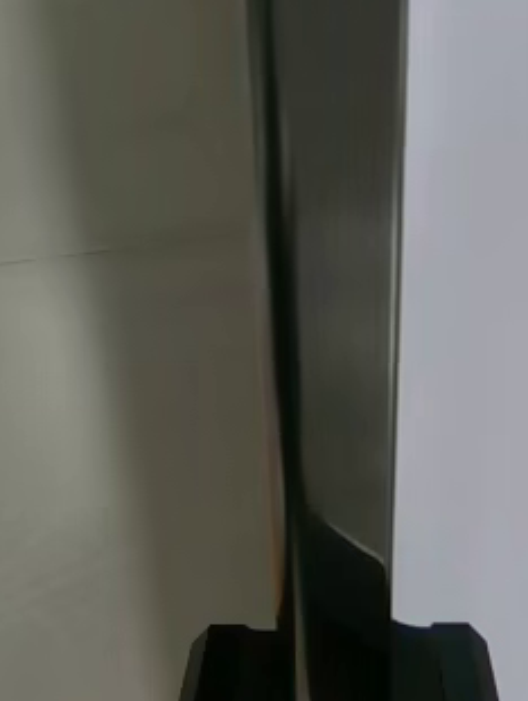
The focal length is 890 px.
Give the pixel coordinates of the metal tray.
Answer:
[339,64]

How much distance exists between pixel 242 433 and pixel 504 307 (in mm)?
54

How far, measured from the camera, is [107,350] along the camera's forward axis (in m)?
0.131

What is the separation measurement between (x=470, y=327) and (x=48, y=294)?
7.8 centimetres

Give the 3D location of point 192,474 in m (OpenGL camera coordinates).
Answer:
(-0.011, -0.020, -0.150)

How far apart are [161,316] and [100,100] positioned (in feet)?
0.112

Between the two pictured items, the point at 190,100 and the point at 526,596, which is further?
the point at 526,596

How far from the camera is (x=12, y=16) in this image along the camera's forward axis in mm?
100

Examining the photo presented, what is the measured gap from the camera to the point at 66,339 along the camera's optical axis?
128 millimetres

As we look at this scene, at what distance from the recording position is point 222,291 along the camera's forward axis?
0.131 m

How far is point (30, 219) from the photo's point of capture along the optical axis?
11.6cm

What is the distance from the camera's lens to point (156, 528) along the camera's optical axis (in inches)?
6.08

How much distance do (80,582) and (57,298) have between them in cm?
5.5

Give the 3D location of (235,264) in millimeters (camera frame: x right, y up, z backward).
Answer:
(-4, 13, -129)

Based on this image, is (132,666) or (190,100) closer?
(190,100)

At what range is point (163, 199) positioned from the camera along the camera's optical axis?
120 millimetres

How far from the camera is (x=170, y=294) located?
12.9 centimetres

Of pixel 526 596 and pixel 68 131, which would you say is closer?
pixel 68 131
